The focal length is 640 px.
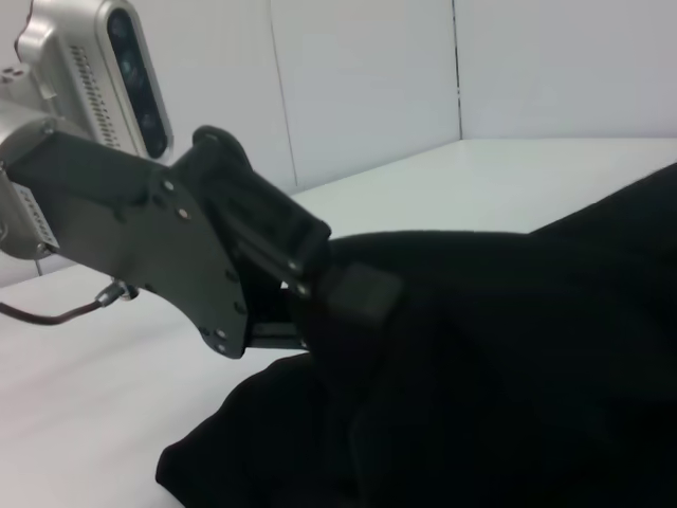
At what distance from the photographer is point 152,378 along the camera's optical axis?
0.44m

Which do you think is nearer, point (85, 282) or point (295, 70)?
point (85, 282)

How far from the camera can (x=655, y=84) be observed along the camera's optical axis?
0.95 meters

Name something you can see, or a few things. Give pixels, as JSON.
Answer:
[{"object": "shirt", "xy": [530, 349]}]

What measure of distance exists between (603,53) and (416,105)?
306 millimetres

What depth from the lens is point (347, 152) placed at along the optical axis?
3.412 feet

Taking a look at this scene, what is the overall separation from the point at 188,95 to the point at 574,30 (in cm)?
60.4

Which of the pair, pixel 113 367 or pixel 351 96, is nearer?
pixel 113 367

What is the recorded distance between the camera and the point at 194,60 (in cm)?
82.6

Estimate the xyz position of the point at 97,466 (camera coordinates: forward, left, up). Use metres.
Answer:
(0.345, 0.132, -0.112)

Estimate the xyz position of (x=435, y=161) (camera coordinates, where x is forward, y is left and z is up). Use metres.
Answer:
(1.062, -0.150, 0.158)

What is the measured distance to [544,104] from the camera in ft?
3.55

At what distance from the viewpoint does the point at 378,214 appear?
78.6 cm

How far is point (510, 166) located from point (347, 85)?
28.4cm

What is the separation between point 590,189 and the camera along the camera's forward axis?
759 millimetres

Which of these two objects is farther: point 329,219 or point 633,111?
point 633,111

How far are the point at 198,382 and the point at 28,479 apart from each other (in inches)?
4.44

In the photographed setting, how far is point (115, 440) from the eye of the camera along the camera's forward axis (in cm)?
36.8
